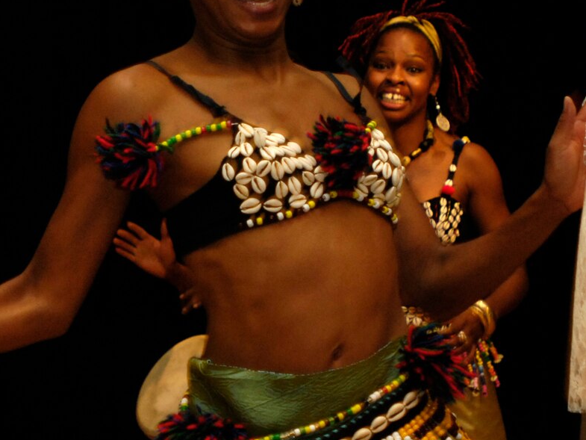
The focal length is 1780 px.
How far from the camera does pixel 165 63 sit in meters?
2.70

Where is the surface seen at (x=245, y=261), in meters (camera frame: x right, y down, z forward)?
(-0.07, 0.06, 2.55)

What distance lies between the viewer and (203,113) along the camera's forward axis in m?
2.63

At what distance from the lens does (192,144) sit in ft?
8.52

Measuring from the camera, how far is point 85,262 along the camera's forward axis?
103 inches

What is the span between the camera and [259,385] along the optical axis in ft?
8.18

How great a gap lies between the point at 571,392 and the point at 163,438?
5.90 ft

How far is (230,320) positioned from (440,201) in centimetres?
185

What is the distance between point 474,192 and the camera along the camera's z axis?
173 inches

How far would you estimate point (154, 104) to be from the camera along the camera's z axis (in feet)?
8.64

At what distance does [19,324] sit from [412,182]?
1.97 meters

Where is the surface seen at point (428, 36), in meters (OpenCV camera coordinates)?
(0.33, -0.45, 4.38)

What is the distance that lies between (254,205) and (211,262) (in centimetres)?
11

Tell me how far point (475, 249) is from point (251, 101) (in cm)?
40

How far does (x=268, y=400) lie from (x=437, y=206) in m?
1.90

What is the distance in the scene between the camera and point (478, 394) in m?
3.76

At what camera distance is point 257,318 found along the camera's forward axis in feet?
8.31

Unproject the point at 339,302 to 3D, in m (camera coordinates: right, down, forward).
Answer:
(0.07, 0.12, 2.54)
